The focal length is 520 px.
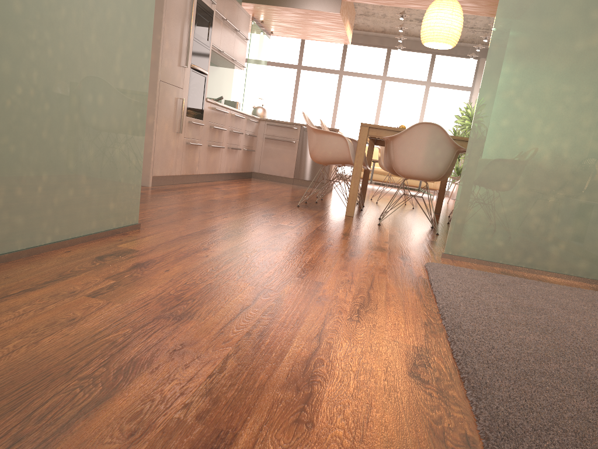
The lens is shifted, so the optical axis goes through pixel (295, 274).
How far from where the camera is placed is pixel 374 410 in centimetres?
106

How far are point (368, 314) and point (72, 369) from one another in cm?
97

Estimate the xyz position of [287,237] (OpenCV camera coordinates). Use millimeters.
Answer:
(-48, -215, 3002)

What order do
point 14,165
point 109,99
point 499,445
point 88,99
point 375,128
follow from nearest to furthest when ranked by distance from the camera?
1. point 499,445
2. point 14,165
3. point 88,99
4. point 109,99
5. point 375,128

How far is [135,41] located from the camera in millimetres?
2252

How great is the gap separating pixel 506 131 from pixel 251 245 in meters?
1.60

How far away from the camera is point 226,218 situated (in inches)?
134

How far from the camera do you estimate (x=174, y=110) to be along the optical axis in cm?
477

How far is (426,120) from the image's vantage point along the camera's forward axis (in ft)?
39.7

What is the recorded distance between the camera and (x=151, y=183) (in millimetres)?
4574

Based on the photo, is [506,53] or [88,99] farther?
[506,53]

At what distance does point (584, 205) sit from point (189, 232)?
2.22 m

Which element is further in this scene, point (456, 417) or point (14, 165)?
point (14, 165)

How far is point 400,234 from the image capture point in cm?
393

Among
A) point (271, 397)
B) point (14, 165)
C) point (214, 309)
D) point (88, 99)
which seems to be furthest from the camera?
point (88, 99)

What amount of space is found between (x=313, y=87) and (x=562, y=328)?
1155 cm

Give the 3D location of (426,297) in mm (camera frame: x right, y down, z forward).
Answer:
(526, 93, 2075)

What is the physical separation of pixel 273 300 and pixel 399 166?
9.39 feet

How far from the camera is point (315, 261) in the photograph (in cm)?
246

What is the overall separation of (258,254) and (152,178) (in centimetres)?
256

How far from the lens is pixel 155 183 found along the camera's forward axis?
4675 millimetres

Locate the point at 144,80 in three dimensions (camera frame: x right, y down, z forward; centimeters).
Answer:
(-70, -90, 239)

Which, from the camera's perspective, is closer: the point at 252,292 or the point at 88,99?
the point at 252,292
